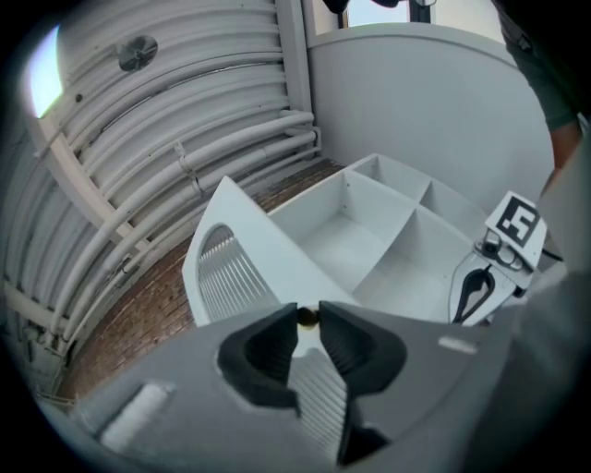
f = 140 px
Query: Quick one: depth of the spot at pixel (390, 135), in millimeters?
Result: 762 mm
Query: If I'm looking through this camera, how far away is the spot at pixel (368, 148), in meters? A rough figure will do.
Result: 0.95 m
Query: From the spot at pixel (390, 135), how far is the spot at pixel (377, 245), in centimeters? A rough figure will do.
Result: 82 cm
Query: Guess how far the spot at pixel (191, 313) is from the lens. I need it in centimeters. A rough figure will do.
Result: 54 cm
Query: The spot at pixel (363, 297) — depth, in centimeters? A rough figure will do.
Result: 48 cm
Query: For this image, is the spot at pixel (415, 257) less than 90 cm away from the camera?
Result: yes
